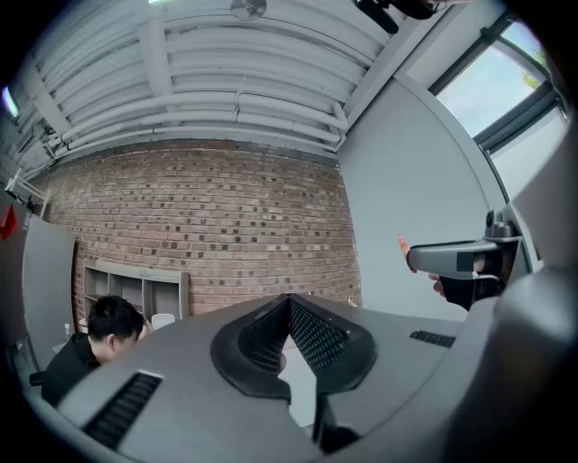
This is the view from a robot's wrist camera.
Input: Which is the closer of the two, the point at <260, 320> or the point at <334, 171>?
1: the point at <260, 320>
2: the point at <334, 171>
Output: 1
Input: Which is the closer of the two, the point at <292, 218> or the point at <317, 152>?
1: the point at <317, 152>
2: the point at <292, 218>
Output: 2
Input: Which is the closer of the two, the point at <175, 304> or the point at <377, 146>?
1: the point at <175, 304>
2: the point at <377, 146>
Output: 1
Input: distance from camera to the point at <192, 196>?
1: 147 cm
2: 89 cm
3: 54 cm
Output: 2
Input: Please determine how far apart the point at <260, 320> and the point at <175, 304> are.
1: 184 cm
2: 30 cm
3: 101 cm
4: 55 cm
Output: 3
Input: Can you estimate how far the point at <334, 171> is from the point at <192, 196>?
1: 141 cm
2: 74 cm
3: 38 cm
Output: 1
